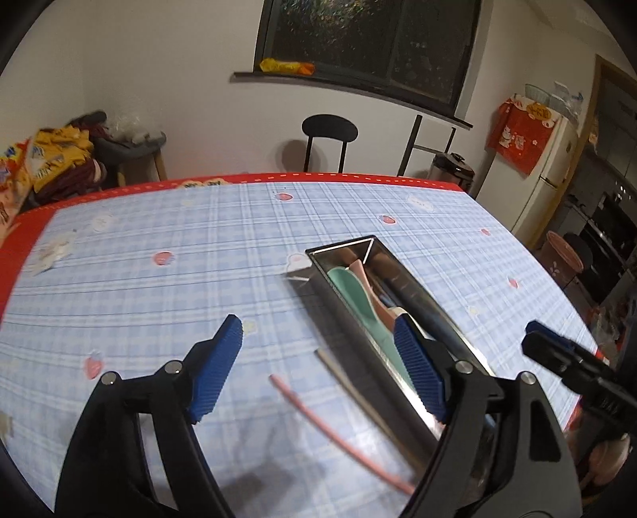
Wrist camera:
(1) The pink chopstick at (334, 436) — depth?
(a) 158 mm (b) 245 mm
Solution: (a) 158 mm
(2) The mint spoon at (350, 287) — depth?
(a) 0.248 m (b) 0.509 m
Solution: (a) 0.248 m
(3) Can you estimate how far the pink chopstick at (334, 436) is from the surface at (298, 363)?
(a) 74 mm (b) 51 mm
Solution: (a) 74 mm
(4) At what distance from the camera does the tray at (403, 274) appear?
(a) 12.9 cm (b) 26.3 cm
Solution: (b) 26.3 cm
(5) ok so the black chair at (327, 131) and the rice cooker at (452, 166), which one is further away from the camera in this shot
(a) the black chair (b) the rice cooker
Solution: (b) the rice cooker
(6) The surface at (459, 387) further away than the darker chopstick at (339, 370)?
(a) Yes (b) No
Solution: (b) No
